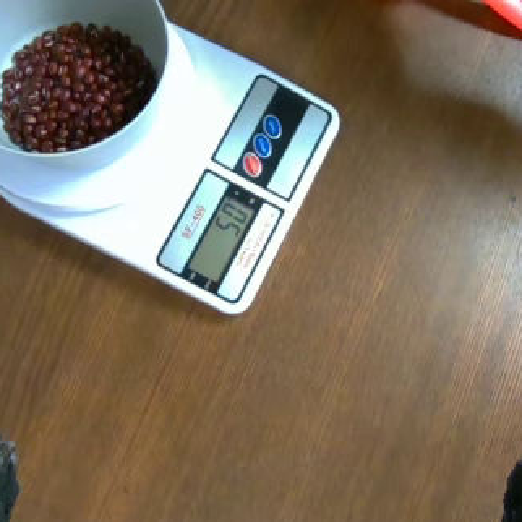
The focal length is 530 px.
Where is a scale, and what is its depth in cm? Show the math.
Pixel: (188, 208)
Edge pixels: (90, 246), (196, 35)
Size in the image = √((196 - 90)² + (246 - 35)²) = 236 px
Real size ≈ 15.3 cm
Depth = focal length × real size / size in the image = 530 × 15.3 / 236 = 34.4 cm
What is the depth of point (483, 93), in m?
0.37
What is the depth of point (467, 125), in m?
0.36
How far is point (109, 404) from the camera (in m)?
0.32
